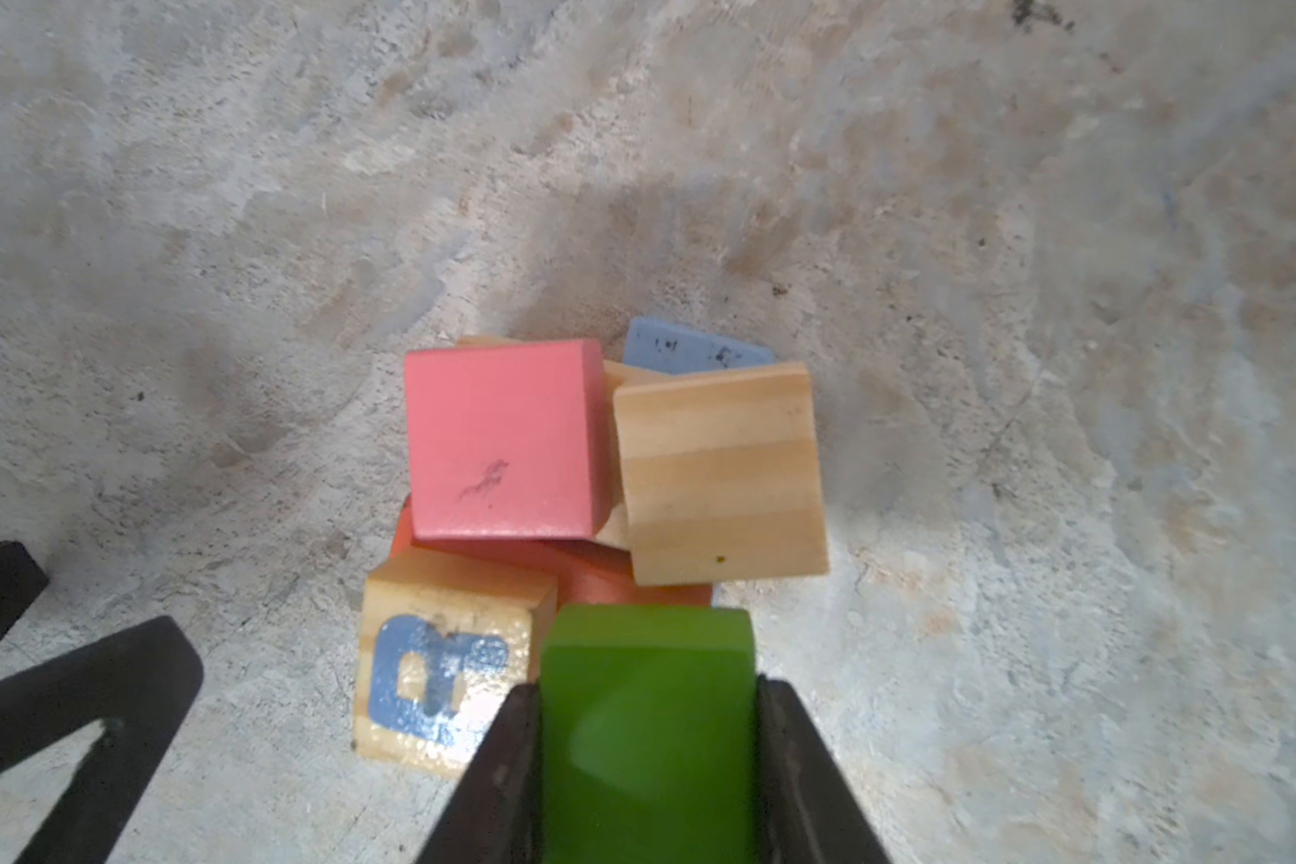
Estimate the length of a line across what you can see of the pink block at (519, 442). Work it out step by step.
Physical size ~ 3.2 cm
Edges: (410, 448), (607, 438)
Apparent size = sqrt((607 - 410)**2 + (448 - 438)**2) = 197 px
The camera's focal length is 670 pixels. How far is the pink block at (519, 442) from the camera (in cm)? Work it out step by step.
Depth = focal length * physical size / apparent size = 670 * 3.2 / 197 = 10.9 cm
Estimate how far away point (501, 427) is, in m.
0.108
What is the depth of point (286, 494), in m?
0.163
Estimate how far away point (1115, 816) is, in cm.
13.8
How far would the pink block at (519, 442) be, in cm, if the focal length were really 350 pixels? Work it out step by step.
Depth = focal length * physical size / apparent size = 350 * 3.2 / 197 = 5.7 cm
